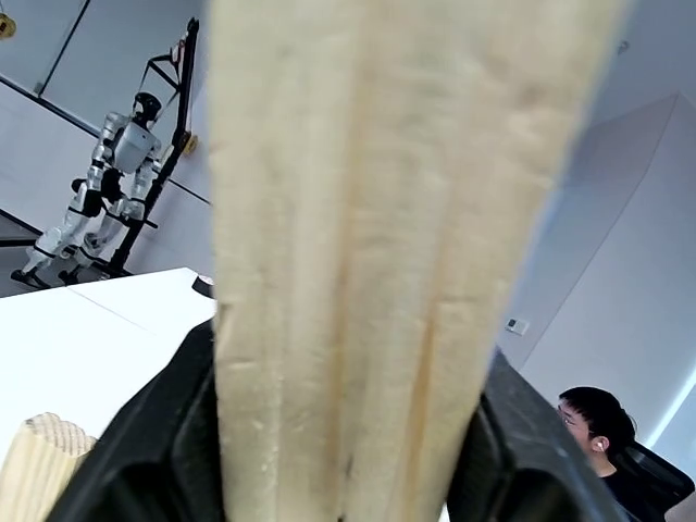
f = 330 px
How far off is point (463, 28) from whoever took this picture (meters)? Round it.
~0.05 meters.
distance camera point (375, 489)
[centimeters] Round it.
~6 centimeters.
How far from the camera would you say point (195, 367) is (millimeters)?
~61 millimeters.
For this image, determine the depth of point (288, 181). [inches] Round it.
~2 inches.
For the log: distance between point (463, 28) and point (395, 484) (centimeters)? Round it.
~8 centimeters.
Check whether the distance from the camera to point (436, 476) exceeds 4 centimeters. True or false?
True.
